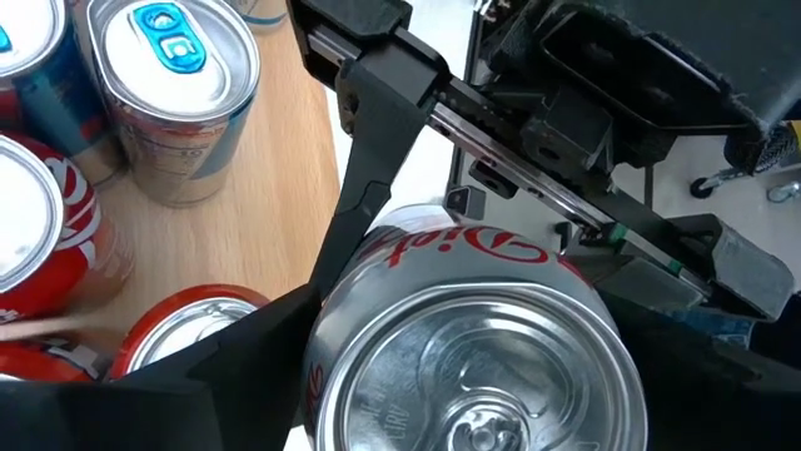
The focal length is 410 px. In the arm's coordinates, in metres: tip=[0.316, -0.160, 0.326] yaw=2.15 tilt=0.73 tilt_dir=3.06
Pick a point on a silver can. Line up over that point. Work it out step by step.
Silver can: at (468, 357)
Going straight down, the gripper lands at: (441, 300)
Error right in the picture ≈ -0.017 m (as if seen from straight overhead; perspective puts the point's pixel right of the landing spot)
Error up in the picture ≈ -0.012 m
Picture right, in the arm's axes = (cos(yaw), sin(yaw)) = (cos(2.15), sin(2.15)) = (-0.547, 0.837)
Picture up, in the arm's axes = (-sin(yaw), cos(yaw)) = (-0.837, -0.547)
Move = error right × picture right + error up × picture up = -0.017 × (-0.547, 0.837) + (-0.012) × (-0.837, -0.547) = (0.019, -0.008) m
New position = tip + move = (0.316, -0.160) + (0.019, -0.008) = (0.335, -0.168) m
Distance to move = √(0.019² + (-0.008)²) = 0.021 m
Lined up before moving (within 0.02 m)? 0.021 ≥ 0.02, so no
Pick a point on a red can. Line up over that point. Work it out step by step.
Red can: at (207, 307)
Going straight down, the gripper lands at: (441, 300)
Error right in the picture ≈ -0.054 m
Error up in the picture ≈ -0.002 m
Picture right, in the arm's axes = (cos(yaw), sin(yaw)) = (cos(2.15), sin(2.15)) = (-0.547, 0.837)
Picture up, in the arm's axes = (-sin(yaw), cos(yaw)) = (-0.837, -0.547)
Move = error right × picture right + error up × picture up = -0.054 × (-0.547, 0.837) + (-0.002) × (-0.837, -0.547) = (0.031, -0.044) m
New position = tip + move = (0.316, -0.160) + (0.031, -0.044) = (0.347, -0.204) m
Distance to move = √(0.031² + (-0.044)²) = 0.054 m
Lined up before moving (within 0.02 m)? 0.054 ≥ 0.02, so no
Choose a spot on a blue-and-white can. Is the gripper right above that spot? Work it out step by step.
Blue-and-white can: at (259, 18)
Going straight down, the gripper lands at: (441, 300)
Error right in the picture ≈ -0.034 m
Error up in the picture ≈ 0.191 m
Picture right, in the arm's axes = (cos(yaw), sin(yaw)) = (cos(2.15), sin(2.15)) = (-0.547, 0.837)
Picture up, in the arm's axes = (-sin(yaw), cos(yaw)) = (-0.837, -0.547)
Move = error right × picture right + error up × picture up = -0.034 × (-0.547, 0.837) + 0.191 × (-0.837, -0.547) = (-0.141, -0.133) m
New position = tip + move = (0.316, -0.160) + (-0.141, -0.133) = (0.175, -0.293) m
Distance to move = √((-0.141)² + (-0.133)²) = 0.194 m
Lined up (within 0.02 m)? 0.194 ≥ 0.02, so no
